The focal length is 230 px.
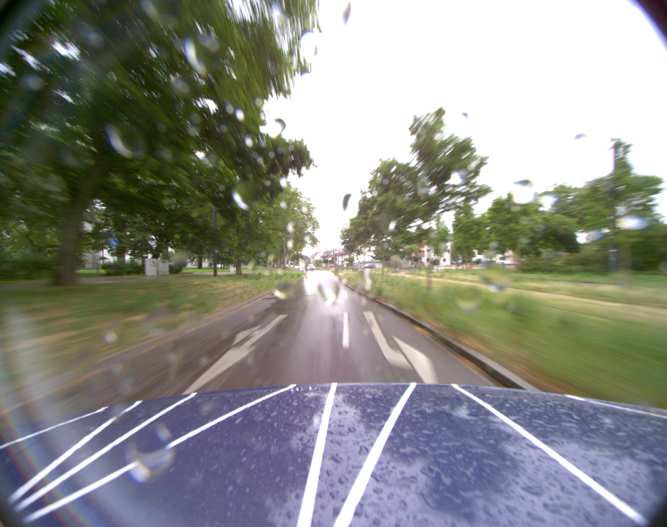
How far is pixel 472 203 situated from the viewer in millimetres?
7023

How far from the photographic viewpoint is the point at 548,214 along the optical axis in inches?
1026

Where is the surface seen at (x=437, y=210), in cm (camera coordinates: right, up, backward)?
(330, 176, -749)

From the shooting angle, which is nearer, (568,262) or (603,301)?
(603,301)

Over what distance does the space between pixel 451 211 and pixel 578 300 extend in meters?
8.22

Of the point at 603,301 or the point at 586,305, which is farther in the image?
the point at 603,301

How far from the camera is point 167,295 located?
9443 millimetres

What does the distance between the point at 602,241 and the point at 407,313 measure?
26157 millimetres

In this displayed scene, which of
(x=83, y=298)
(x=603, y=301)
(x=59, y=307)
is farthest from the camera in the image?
(x=603, y=301)

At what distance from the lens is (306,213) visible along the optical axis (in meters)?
51.4

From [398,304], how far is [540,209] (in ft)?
94.8

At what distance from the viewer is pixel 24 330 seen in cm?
476

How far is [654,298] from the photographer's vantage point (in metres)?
8.88

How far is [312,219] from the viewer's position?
54848mm

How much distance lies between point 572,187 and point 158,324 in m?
38.2

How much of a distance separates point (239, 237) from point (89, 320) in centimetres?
1374

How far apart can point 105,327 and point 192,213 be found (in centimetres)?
1732

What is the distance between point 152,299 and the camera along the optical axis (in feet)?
24.3

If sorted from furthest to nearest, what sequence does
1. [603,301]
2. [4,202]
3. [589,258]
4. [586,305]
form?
[589,258] > [4,202] > [603,301] > [586,305]

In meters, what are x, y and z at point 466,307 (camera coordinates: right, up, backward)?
(4.13, -1.29, -7.33)

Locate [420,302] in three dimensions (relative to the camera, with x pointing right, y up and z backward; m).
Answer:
(2.63, -1.13, -7.18)

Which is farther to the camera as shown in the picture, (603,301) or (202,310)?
(603,301)

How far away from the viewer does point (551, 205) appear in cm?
2607
